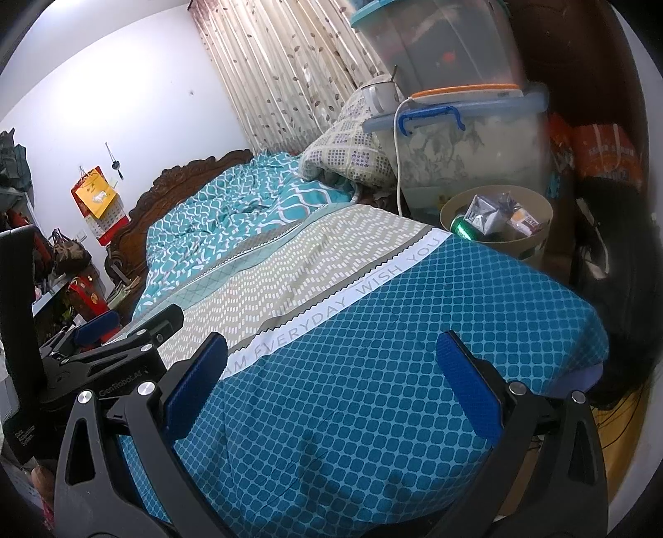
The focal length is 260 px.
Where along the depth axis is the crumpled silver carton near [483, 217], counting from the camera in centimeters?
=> Around 32.1 centimetres
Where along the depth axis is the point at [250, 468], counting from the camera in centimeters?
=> Around 17.1 centimetres
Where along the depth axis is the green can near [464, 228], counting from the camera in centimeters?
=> Around 36.6 centimetres
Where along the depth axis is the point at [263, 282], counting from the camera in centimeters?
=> Around 49.2 centimetres
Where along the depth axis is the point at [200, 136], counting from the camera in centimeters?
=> Around 201.8 centimetres
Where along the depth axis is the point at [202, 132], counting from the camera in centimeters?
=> Around 201.5 centimetres
